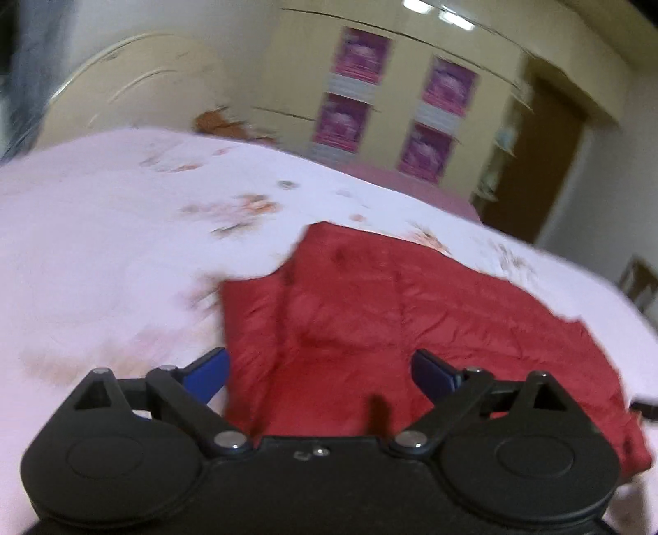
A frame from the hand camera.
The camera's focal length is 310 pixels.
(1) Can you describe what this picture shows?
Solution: A black gripper with blue-tipped fingers is in front of a red padded garment on a bed with a pale flowered sheet, with cream cupboards and a brown door in the background.
(2) Could you estimate how far the white flowered bedsheet at (x=103, y=247) is from the camera? [centimeters] Number only.
Solution: 26
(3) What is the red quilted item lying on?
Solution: a bed with a pale sheet
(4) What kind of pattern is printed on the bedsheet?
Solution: floral
(5) Can you tell me which is farther away, point (x=301, y=441) or point (x=511, y=138)?
Solution: point (x=511, y=138)
